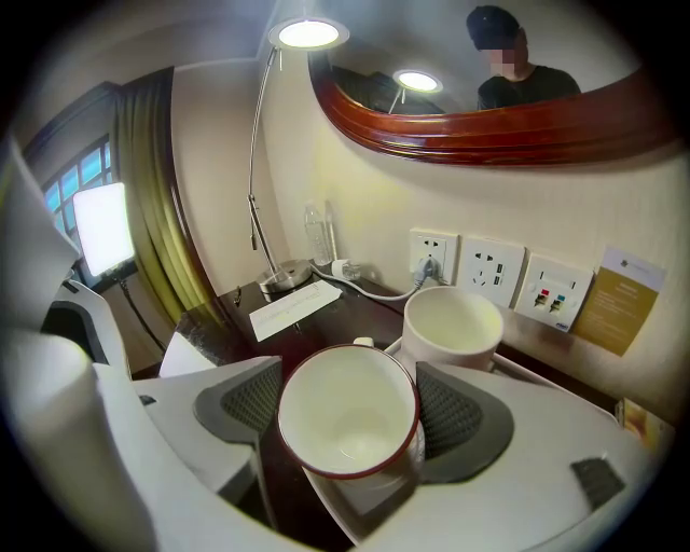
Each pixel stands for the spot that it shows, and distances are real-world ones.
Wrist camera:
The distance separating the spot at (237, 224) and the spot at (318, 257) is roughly 0.724 m.
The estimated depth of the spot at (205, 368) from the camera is 0.223 m.
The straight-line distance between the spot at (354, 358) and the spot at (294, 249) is 0.983 m.
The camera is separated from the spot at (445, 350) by 0.092 m.
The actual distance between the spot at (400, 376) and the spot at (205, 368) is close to 0.344 m.
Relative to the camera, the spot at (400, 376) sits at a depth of 0.079 m.
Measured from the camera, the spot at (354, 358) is 0.092 m away.
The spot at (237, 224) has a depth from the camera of 0.890 m.
